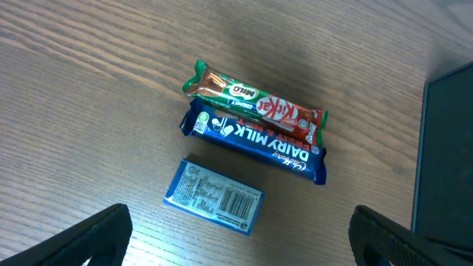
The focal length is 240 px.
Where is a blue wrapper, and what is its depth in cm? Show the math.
Position in the image: (232, 132)
Opposite edges: (186, 114), (325, 167)
Apparent size = sqrt((325 - 186)^2 + (167 - 114)^2) = 149 px
Actual size: about 13.8 cm
Depth = focal length * actual size / apparent size = 240 * 13.8 / 149 = 22.2 cm
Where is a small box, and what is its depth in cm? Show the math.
Position in the image: (204, 193)
Opposite edges: (173, 180), (257, 215)
Apparent size = sqrt((257 - 173)^2 + (215 - 180)^2) = 91 px
Actual size: about 7.5 cm
Depth = focal length * actual size / apparent size = 240 * 7.5 / 91 = 19.8 cm
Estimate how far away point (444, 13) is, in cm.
31.8
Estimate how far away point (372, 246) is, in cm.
7.9
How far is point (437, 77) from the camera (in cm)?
27.1
